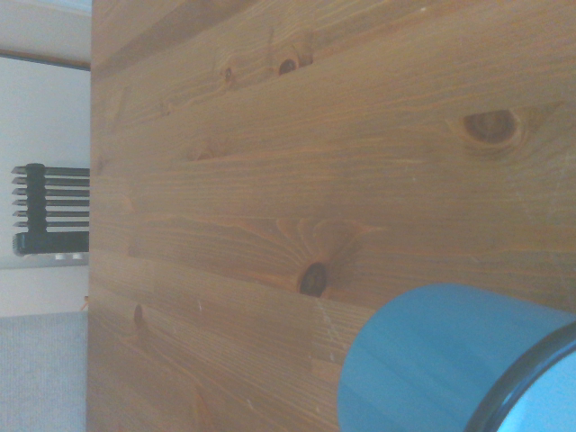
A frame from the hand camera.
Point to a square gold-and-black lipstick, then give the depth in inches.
I don't see any square gold-and-black lipstick in this image.

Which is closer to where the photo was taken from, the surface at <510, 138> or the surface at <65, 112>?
It's the surface at <510, 138>.

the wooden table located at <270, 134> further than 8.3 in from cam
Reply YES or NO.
YES

